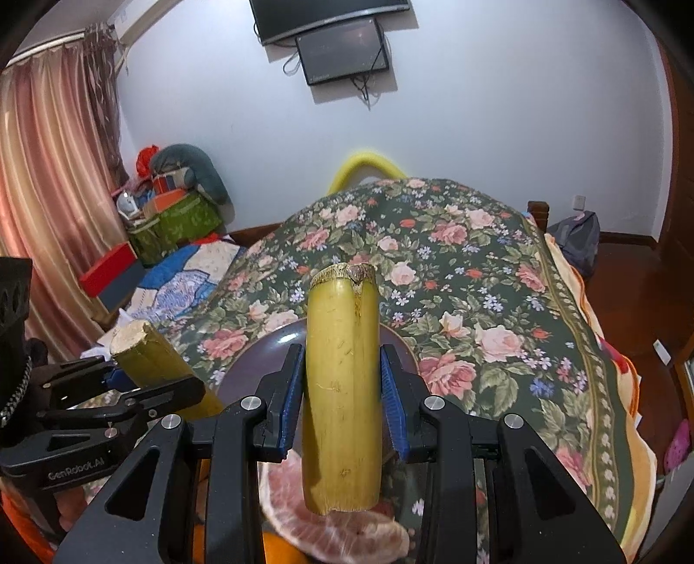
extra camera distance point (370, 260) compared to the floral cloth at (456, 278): 6.8 cm.
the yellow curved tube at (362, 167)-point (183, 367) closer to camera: Point (183, 367).
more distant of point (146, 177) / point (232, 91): Point (146, 177).
